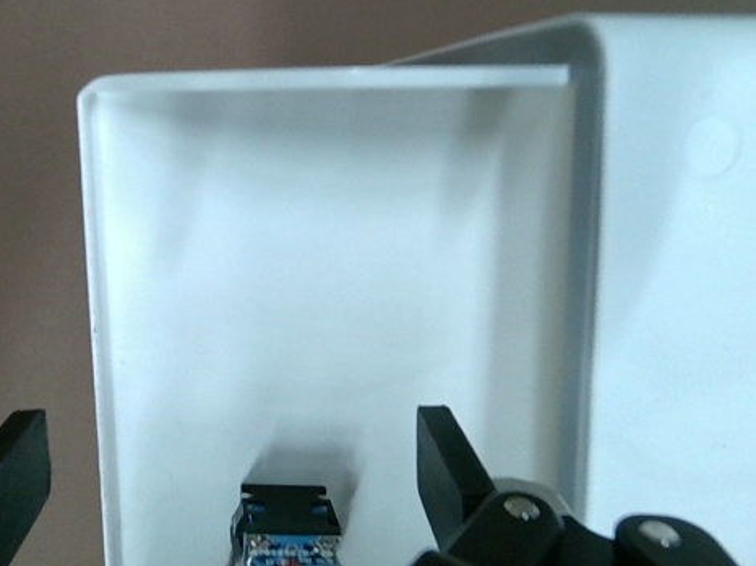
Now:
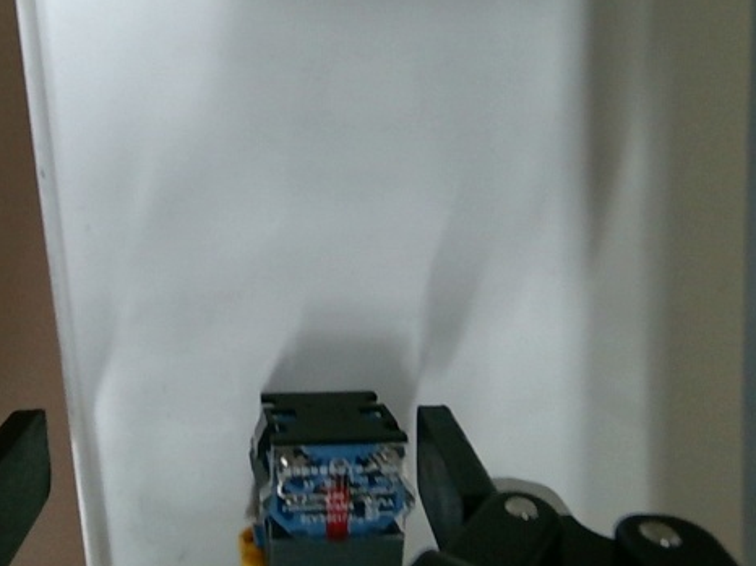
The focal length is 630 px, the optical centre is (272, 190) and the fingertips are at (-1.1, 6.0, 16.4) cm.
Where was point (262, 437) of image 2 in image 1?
[239, 522]
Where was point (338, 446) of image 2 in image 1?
[291, 536]
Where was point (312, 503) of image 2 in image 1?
out of view
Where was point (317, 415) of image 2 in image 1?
[280, 507]
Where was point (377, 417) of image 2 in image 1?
[323, 511]
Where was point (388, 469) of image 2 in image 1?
[326, 553]
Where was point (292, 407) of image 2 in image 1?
[263, 499]
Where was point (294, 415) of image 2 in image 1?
[263, 506]
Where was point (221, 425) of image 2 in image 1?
[211, 505]
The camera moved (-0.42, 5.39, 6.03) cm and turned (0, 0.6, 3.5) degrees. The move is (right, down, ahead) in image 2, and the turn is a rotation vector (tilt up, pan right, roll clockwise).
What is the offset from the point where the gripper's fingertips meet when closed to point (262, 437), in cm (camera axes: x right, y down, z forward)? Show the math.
Same point in image 1: (239, 522)
Lens distortion: small
With the camera's turn undone = (239, 522) rotated by (0, -0.6, -3.5) degrees = (253, 524)
Disparity in y = 524 - 437 = 87 px
Pixels from centre = 524 - 190 = 334 px
Depth = (focal length · move down - pixels from centre · move ahead) / disparity = (630 · 5.39 - 334 · 6.03) / 87 = (3395.7 - 2014.02) / 87 = 1381.68 / 87 = 15.9 cm
Right of the camera = (x - centre x) · depth / focal length = (262 - 272) · 15.9 / 630 = -0.3 cm
Down from the camera = (y - centre y) · depth / focal length = (437 - 190) · 15.9 / 630 = 6.2 cm
From the fingertips = (right, down, depth) - fingertips = (-0.3, 6.2, 15.9) - (-1.1, 6.0, 16.4) = (0.8, 0.2, -0.5) cm
Would the fingertips close on that exact spot? yes
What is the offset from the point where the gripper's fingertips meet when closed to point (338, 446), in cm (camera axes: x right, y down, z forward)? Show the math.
Same point in image 1: (291, 536)
Lens distortion: small
With the camera's turn undone = (291, 536) rotated by (0, -0.6, -3.5) degrees = (305, 534)
Disparity in y = 534 - 446 = 88 px
Pixels from centre = 534 - 190 = 344 px
Depth = (focal length · move down - pixels from centre · move ahead) / disparity = (630 · 5.39 - 344 · 6.03) / 88 = (3395.7 - 2074.32) / 88 = 1321.38 / 88 = 15.0 cm
Right of the camera = (x - centre x) · depth / focal length = (338 - 272) · 15.0 / 630 = 1.6 cm
Down from the camera = (y - centre y) · depth / focal length = (446 - 190) · 15.0 / 630 = 6.1 cm
From the fingertips = (right, down, depth) - fingertips = (1.6, 6.1, 15.0) - (-1.1, 6.0, 16.4) = (2.7, 0.1, -1.4) cm
Would the fingertips close on that exact spot? maybe
